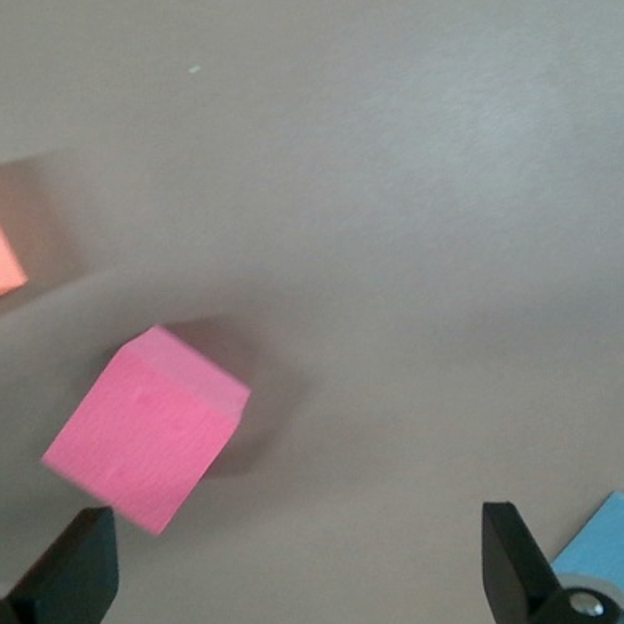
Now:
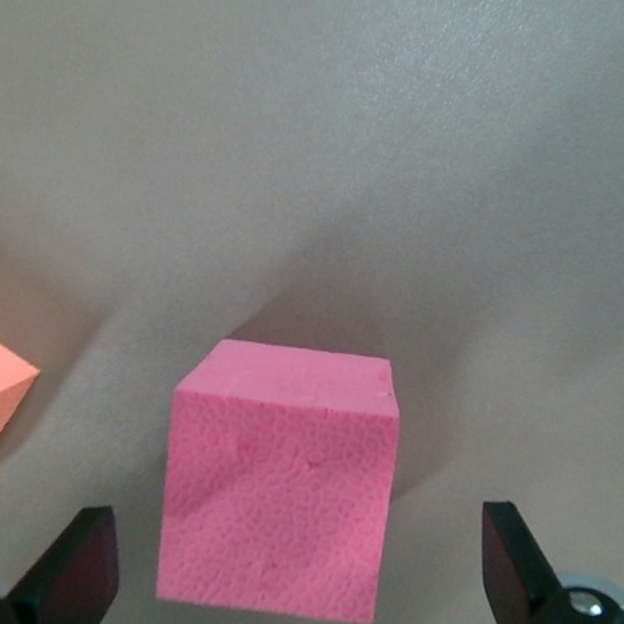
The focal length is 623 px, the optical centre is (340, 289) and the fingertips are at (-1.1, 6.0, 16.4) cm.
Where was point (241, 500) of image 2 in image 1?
[124, 427]
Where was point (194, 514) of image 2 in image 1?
[92, 422]
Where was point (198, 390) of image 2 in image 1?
[134, 352]
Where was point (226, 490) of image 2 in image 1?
[119, 417]
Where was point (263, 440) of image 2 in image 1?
[156, 400]
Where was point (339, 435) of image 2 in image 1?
[200, 418]
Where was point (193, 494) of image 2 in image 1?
[98, 410]
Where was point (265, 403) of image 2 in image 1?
[169, 380]
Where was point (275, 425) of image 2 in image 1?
[167, 395]
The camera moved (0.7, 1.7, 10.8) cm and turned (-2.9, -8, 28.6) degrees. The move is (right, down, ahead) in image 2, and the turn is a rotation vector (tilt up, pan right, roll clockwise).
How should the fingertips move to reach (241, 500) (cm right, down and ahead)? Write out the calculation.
Match in image 1: (124, 427)
Lens distortion: small
With the camera's turn undone = (124, 427) rotated by (2.9, 8, -28.6) degrees = (296, 454)
Disparity in x = 296 - 241 = 55 px
Pixels from centre = 296 - 340 = -44 px
Depth = (focal length * move right - pixels from centre * move ahead) / disparity = (623 * 0.7 - (-44) * 10.8) / 55 = (436.1 - (-475.2)) / 55 = 911.3 / 55 = 16.6 cm
Right of the camera = (x - centre x) * depth / focal length = (241 - 340) * 16.6 / 623 = -2.6 cm
Down from the camera = (y - centre y) * depth / focal length = (500 - 289) * 16.6 / 623 = 5.6 cm
From the fingertips = (right, down, depth) - fingertips = (-2.6, 5.6, 16.6) - (-1.1, 6.0, 16.4) = (-1.5, -0.4, 0.2) cm
Between the fingers? yes
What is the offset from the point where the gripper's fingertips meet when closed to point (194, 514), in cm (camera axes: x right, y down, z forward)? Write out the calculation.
Match in image 1: (92, 422)
Lens distortion: small
With the camera's turn undone = (92, 422) rotated by (2.9, 8, -28.6) degrees = (268, 463)
Disparity in x = 268 - 194 = 74 px
Pixels from centre = 268 - 340 = -72 px
Depth = (focal length * move right - pixels from centre * move ahead) / disparity = (623 * 0.7 - (-72) * 10.8) / 74 = (436.1 - (-777.6)) / 74 = 1213.7 / 74 = 16.4 cm
Right of the camera = (x - centre x) * depth / focal length = (194 - 340) * 16.4 / 623 = -3.8 cm
Down from the camera = (y - centre y) * depth / focal length = (514 - 289) * 16.4 / 623 = 5.9 cm
From the fingertips = (right, down, depth) - fingertips = (-3.8, 5.9, 16.4) - (-1.1, 6.0, 16.4) = (-2.7, -0.1, 0.0) cm
Between the fingers? maybe
